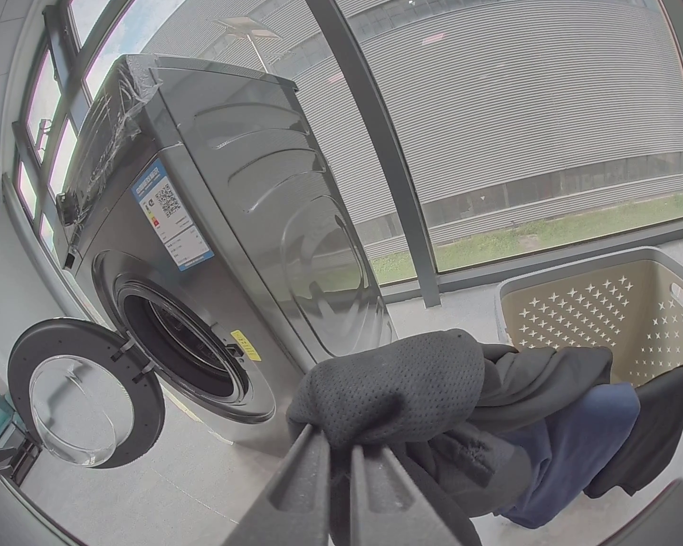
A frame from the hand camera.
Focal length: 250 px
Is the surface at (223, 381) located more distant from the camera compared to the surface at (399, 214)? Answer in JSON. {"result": false}
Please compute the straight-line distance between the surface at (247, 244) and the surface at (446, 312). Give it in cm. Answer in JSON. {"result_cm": 82.7}
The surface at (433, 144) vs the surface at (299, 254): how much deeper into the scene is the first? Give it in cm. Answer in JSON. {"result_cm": 45.7}
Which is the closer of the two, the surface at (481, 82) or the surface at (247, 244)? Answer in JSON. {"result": "surface at (247, 244)"}
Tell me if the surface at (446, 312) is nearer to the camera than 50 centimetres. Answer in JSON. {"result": false}
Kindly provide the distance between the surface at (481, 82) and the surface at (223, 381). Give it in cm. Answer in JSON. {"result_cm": 118.7}
